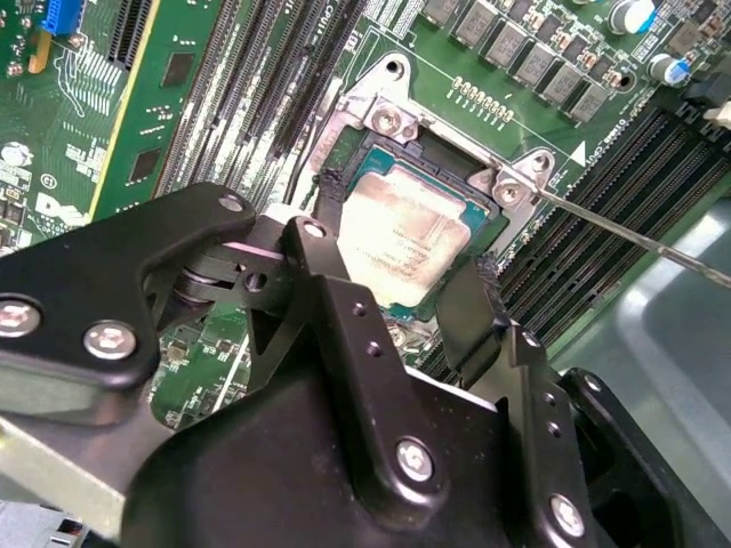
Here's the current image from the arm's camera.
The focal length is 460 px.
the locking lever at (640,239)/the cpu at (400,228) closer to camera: the locking lever
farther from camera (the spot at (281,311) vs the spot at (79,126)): the spot at (79,126)
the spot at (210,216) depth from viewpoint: 96 millimetres
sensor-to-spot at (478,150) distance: 140 millimetres
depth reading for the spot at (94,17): 126 millimetres
